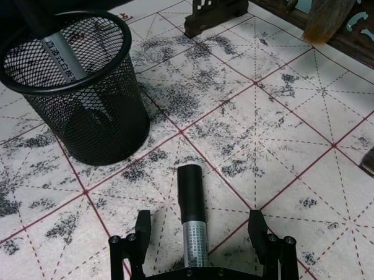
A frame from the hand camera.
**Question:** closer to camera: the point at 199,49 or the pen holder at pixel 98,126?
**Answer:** the pen holder at pixel 98,126

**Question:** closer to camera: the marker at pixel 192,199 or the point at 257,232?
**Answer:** the point at 257,232

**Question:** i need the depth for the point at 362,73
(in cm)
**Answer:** approx. 26.3 centimetres

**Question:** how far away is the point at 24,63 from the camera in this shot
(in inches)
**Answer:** approx. 7.1 inches

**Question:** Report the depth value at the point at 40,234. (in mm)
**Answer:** approx. 186 millimetres

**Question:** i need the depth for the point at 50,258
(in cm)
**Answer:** approx. 17.6 centimetres

